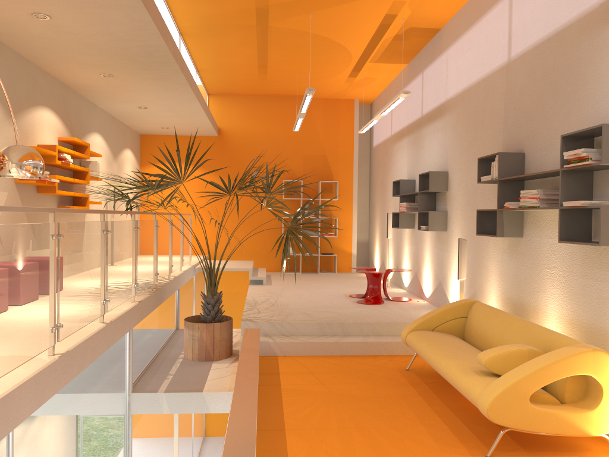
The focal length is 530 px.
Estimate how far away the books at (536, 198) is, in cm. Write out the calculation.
Edge pixels: (519, 199), (558, 198)
True span: about 32.1 cm
Span in the image = sqrt((558 - 519)^2 + (199 - 198)^2) = 39 px
Depth = focal length * true span / span in the image = 530 * 32.1 / 39 = 436.2 cm
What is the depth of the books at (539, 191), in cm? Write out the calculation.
Edge pixels: (520, 191), (559, 191)
True span: about 31.5 cm
Span in the image = 559 - 520 = 39 px
Depth = focal length * true span / span in the image = 530 * 31.5 / 39 = 428.1 cm
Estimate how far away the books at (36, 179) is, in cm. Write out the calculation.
Edge pixels: (15, 180), (52, 179)
True span: about 41.3 cm
Span in the image = sqrt((52 - 15)^2 + (180 - 179)^2) = 37 px
Depth = focal length * true span / span in the image = 530 * 41.3 / 37 = 591.6 cm
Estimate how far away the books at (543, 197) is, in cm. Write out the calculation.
Edge pixels: (519, 197), (558, 195)
True span: about 32.0 cm
Span in the image = sqrt((558 - 519)^2 + (197 - 195)^2) = 39 px
Depth = focal length * true span / span in the image = 530 * 32.0 / 39 = 434.9 cm
